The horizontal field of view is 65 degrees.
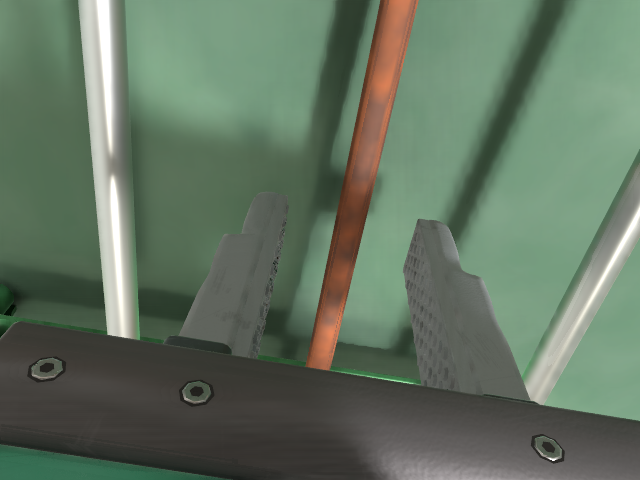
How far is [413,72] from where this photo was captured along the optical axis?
0.169 meters

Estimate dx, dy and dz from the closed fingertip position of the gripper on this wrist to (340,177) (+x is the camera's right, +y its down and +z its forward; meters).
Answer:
(-0.001, -0.022, 0.031)

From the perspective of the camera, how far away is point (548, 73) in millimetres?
166

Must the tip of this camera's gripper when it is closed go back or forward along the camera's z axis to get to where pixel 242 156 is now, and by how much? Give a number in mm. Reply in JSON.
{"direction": "forward", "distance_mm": 28}

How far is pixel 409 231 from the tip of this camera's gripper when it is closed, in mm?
52

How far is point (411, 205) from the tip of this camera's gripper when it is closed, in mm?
47

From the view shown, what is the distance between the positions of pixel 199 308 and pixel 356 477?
0.175 ft

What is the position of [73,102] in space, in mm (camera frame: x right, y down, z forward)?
(-90, -50, 184)

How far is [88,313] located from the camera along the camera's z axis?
0.251 meters

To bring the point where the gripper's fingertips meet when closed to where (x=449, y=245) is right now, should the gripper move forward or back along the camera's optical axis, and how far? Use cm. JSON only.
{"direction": "back", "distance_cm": 1.8}

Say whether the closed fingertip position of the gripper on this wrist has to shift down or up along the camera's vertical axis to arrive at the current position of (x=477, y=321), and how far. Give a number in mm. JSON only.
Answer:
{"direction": "down", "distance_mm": 21}

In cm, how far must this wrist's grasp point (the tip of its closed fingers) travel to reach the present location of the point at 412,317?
3.7

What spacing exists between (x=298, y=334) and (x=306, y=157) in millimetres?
98

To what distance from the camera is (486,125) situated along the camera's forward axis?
7.03 inches

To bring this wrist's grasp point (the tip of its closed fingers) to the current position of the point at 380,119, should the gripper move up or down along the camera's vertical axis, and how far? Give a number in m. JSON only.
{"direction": "up", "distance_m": 0.033}

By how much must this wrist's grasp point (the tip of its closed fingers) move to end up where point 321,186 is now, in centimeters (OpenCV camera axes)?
(-0.8, -1.9, 3.4)

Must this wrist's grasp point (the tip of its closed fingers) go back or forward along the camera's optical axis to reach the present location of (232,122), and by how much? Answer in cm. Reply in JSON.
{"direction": "forward", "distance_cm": 2.0}

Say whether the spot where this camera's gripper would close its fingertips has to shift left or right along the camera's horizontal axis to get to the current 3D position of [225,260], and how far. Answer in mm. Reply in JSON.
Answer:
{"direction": "left", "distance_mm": 32}

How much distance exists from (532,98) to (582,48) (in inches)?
0.80

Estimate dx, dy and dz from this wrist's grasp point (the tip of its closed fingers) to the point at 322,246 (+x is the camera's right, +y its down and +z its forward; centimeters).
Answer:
(-0.8, 0.5, 5.1)
